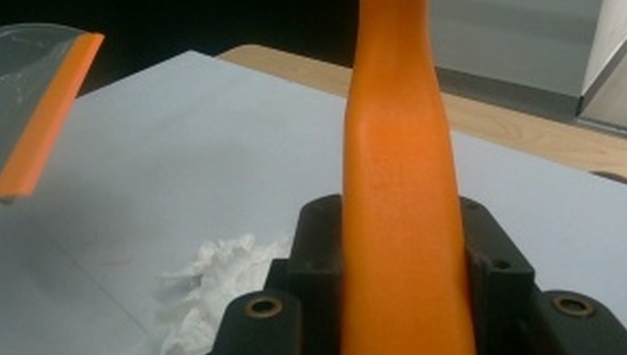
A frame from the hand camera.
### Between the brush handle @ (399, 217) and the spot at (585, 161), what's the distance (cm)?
That's roughly 38.0 cm.

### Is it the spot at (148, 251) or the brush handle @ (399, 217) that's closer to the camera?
The closer one is the brush handle @ (399, 217).

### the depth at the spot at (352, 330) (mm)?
About 75 mm from the camera.

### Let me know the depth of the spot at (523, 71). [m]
I'd say 1.648 m.

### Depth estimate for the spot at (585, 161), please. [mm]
About 392 mm from the camera.

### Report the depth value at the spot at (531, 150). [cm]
The depth is 41.5 cm.

